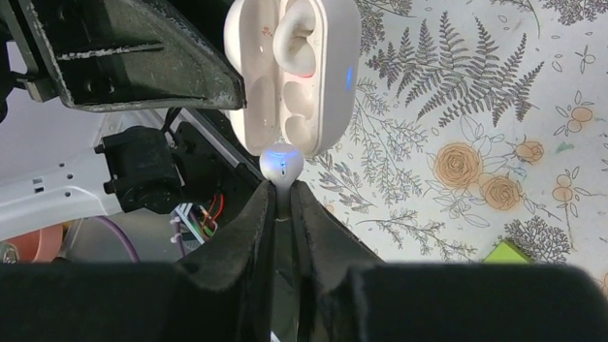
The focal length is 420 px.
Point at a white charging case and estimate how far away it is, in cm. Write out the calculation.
Pixel: (301, 108)
Edge pixels: (237, 68), (356, 68)
Span in the image = 356 - 237 = 119 px
Physical span ~ 4.2 cm
Depth = focal length * physical span / span in the image = 420 * 4.2 / 119 = 14.8 cm
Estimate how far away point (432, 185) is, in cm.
37.4
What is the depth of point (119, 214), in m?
0.699
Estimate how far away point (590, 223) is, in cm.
29.9
